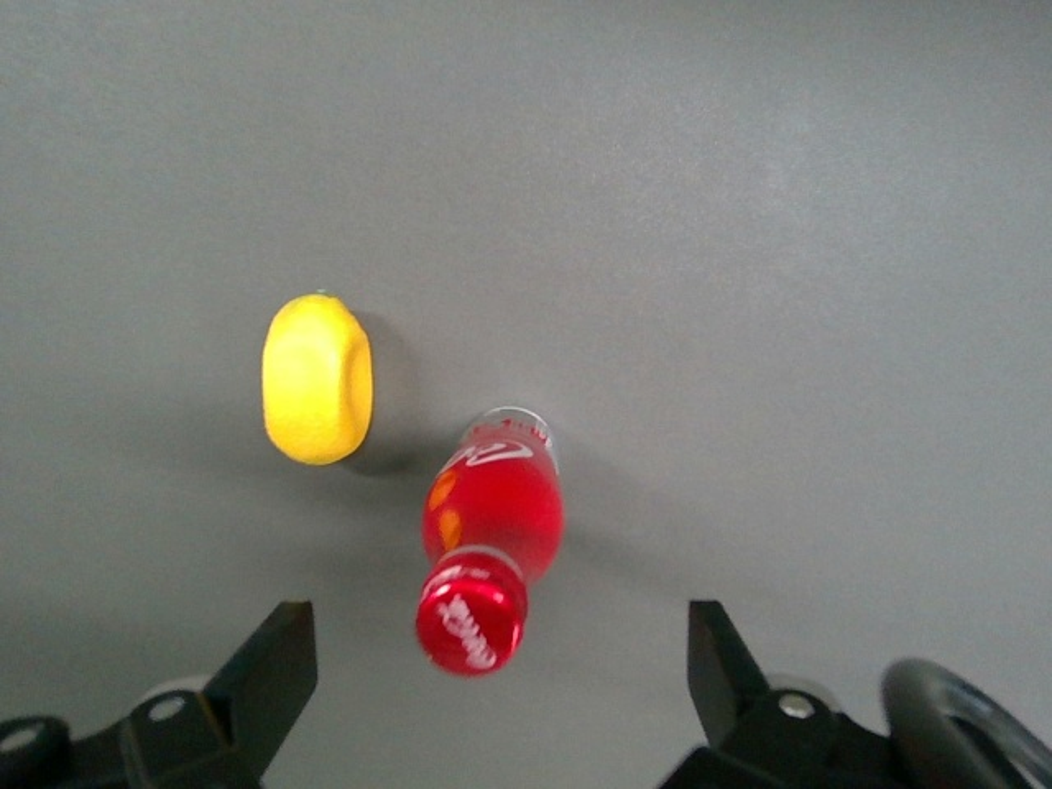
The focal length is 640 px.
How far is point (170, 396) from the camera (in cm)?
32.0
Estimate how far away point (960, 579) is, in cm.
33.8
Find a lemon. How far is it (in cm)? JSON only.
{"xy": [316, 349], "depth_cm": 26.8}
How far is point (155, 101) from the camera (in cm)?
29.9
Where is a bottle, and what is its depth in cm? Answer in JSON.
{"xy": [495, 500], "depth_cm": 19.2}
